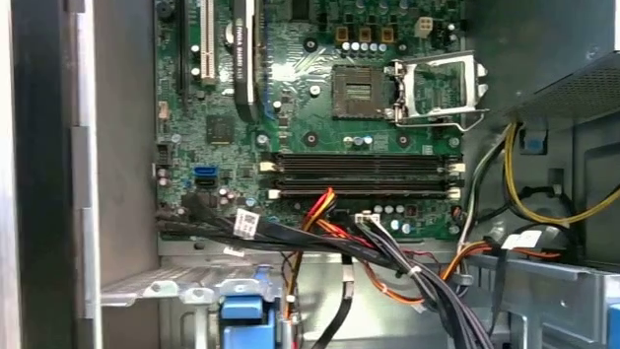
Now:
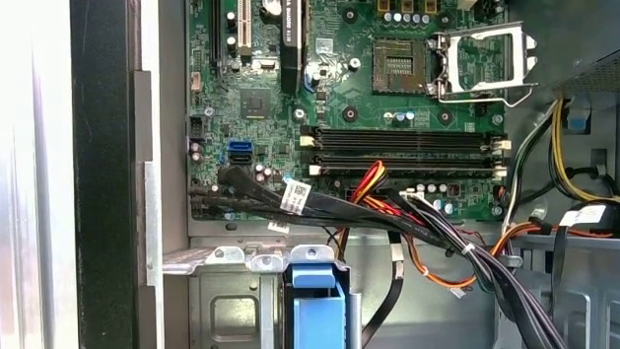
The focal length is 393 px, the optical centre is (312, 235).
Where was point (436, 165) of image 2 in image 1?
[392, 187]
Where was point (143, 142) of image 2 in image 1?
[80, 190]
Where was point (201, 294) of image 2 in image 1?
[171, 310]
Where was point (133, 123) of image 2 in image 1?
[71, 174]
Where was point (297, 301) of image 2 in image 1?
[228, 329]
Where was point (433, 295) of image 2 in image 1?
[395, 310]
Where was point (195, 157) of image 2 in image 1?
[162, 182]
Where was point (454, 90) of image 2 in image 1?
[411, 114]
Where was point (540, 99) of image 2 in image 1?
[495, 122]
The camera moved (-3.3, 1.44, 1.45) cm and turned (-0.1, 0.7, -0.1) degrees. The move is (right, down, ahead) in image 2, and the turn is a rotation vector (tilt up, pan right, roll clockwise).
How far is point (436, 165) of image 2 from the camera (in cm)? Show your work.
Match in image 1: (392, 187)
Lens distortion: small
With the camera's turn undone = (392, 187) rotated by (0.1, -0.7, 0.1) degrees = (387, 187)
Parallax in x = 387 - 436 = -49 px
Pixels from centre = 387 - 312 = 75 px
Depth = (focal length · move right - pixels from centre · move ahead) / parallax = (393 · (-3.3) - 75 · 1.45) / (-49) = (-1296.9 - 108.75) / (-49) = -1405.65 / (-49) = 28.7 cm
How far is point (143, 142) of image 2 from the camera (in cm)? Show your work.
Match in image 1: (80, 190)
Lens distortion: small
With the camera's turn undone = (80, 190) rotated by (0.1, -0.7, 0.1) degrees = (74, 189)
Parallax in x = 74 - 143 = -69 px
Pixels from centre = 74 - 312 = -238 px
Depth = (focal length · move right - pixels from centre · move ahead) / parallax = (393 · (-3.3) - (-238) · 1.45) / (-69) = (-1296.9 - (-345.1)) / (-69) = -951.8 / (-69) = 13.8 cm
